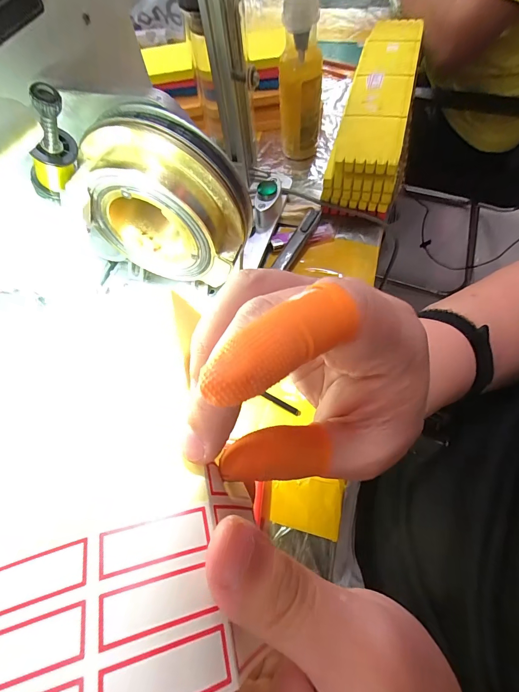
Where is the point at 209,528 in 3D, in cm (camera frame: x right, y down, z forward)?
(-1.5, 5.6, 10.2)

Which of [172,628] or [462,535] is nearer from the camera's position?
[172,628]

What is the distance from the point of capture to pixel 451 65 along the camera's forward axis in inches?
25.89

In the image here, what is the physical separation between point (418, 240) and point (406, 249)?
0.164 ft

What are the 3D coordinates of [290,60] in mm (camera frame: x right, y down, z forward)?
(37, -344, 399)

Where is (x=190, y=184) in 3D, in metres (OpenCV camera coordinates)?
(-0.043, -0.102, 0.209)

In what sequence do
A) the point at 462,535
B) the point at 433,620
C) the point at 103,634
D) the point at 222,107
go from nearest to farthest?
1. the point at 103,634
2. the point at 433,620
3. the point at 462,535
4. the point at 222,107

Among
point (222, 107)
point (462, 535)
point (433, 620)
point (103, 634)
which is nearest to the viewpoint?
point (103, 634)

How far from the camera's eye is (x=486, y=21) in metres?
0.581

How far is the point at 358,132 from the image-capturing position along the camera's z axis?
0.389 m

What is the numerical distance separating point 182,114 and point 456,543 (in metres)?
0.365

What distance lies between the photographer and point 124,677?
0.078 meters

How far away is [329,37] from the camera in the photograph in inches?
26.64

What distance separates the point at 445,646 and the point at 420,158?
3.473ft

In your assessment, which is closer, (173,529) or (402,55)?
(173,529)

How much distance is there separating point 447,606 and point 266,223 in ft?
1.317

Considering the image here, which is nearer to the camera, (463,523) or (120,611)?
(120,611)

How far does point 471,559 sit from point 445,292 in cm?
125.9

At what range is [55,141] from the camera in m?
0.195

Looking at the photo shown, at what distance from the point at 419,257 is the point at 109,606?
4.618 ft

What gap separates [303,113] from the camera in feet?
1.461

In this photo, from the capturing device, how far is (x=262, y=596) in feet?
0.299

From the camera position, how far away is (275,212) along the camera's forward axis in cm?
42.2
